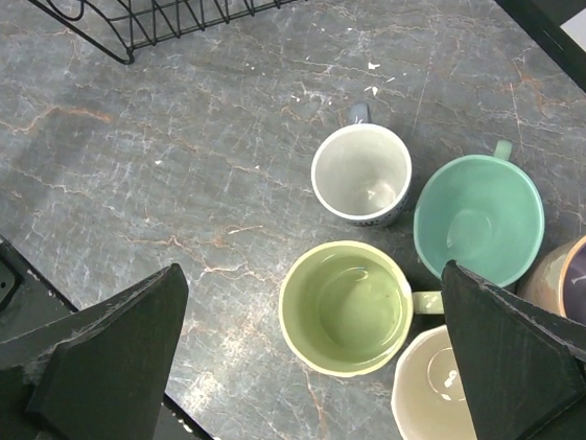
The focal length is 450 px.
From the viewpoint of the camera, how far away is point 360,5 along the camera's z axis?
43.1 centimetres

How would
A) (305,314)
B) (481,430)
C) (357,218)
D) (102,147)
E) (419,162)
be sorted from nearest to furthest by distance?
(481,430), (357,218), (305,314), (419,162), (102,147)

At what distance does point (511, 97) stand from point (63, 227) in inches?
17.52

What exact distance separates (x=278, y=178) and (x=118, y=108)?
0.649 feet

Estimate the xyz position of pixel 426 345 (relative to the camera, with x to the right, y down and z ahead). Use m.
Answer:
(0.076, 0.071, 0.250)

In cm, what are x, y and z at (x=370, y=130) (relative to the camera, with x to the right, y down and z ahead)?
(5.4, -6.2, 31.2)

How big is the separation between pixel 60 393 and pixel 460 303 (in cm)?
10.1

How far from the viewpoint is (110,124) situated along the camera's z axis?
1.582 feet

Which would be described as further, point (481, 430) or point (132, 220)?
point (132, 220)

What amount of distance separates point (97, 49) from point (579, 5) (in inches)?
18.46

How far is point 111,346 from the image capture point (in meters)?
0.097

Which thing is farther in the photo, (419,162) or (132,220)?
(132,220)

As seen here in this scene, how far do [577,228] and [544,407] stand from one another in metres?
0.316

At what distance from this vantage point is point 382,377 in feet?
1.171

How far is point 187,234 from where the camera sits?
0.431 metres

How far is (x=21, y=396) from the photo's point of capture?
69 millimetres

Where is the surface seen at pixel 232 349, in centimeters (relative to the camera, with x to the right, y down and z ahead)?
(-5.2, 11.3, 39.6)

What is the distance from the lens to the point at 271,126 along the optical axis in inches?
16.93

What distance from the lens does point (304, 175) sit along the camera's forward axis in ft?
1.351

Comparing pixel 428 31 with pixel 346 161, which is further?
pixel 428 31

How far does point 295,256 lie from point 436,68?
21.0 cm

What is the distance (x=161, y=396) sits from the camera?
4.99 inches

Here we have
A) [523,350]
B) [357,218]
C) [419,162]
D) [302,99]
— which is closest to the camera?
[523,350]
